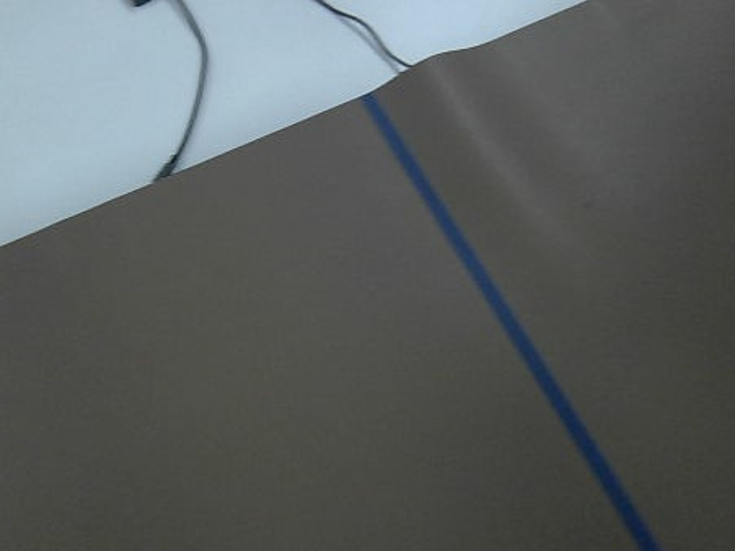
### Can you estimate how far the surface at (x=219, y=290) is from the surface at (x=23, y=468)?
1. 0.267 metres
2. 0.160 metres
2

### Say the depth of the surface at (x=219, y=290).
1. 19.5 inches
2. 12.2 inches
1

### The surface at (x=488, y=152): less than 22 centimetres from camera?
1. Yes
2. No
2

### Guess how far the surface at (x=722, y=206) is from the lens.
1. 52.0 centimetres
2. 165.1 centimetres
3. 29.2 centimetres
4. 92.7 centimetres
1

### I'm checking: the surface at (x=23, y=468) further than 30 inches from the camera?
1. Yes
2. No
2

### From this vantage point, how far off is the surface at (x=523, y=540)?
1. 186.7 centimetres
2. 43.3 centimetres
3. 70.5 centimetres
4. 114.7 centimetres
2

